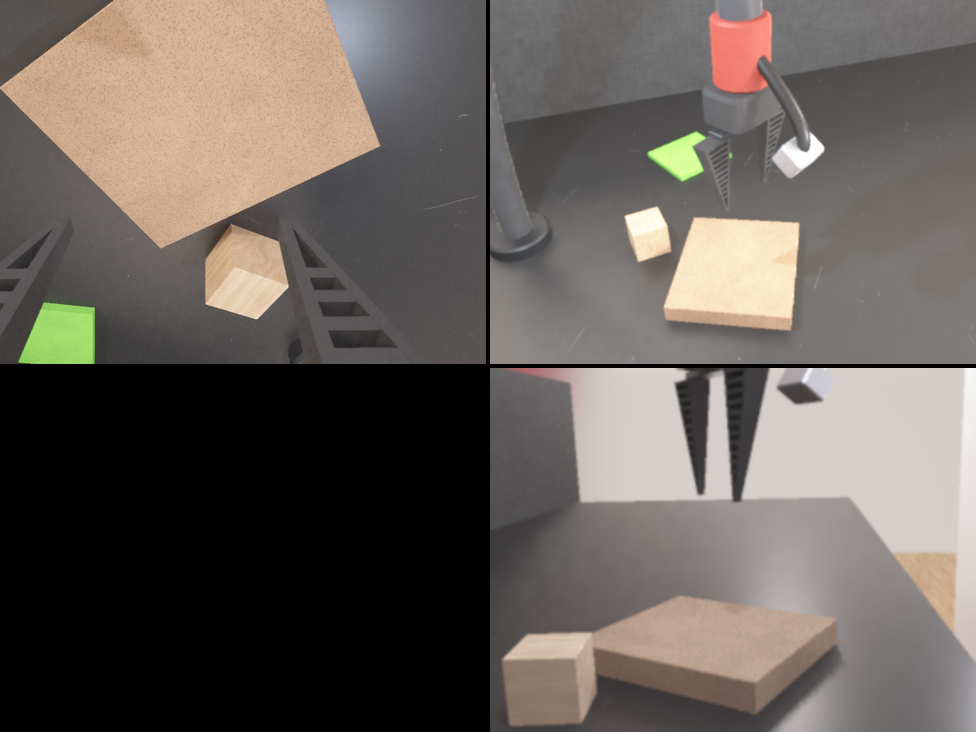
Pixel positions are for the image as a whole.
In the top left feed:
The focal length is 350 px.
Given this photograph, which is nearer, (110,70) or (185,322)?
(110,70)

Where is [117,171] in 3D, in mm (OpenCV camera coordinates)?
(-81, -7, 216)

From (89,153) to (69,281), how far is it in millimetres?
161

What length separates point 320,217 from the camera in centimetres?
28.3

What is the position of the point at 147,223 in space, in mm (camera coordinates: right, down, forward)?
(-69, 30, 243)

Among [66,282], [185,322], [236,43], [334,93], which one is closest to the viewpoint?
[236,43]

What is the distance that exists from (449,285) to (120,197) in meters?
0.31

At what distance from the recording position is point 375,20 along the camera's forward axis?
201 millimetres

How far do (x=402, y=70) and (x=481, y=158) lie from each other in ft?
0.32

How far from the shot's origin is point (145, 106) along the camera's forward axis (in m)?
0.19

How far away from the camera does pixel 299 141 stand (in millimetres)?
215

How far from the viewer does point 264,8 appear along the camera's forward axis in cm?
17.0

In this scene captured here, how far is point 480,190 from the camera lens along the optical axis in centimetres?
28.0

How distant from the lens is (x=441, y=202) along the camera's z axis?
0.28 m

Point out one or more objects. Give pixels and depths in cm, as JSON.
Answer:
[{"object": "tile", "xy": [62, 336], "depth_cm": 34.1}, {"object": "block", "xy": [244, 273], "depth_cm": 24.6}, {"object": "box", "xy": [198, 105], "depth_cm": 19.6}]

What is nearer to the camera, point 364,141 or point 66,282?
point 364,141

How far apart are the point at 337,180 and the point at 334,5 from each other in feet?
0.39

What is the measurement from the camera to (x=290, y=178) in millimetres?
230
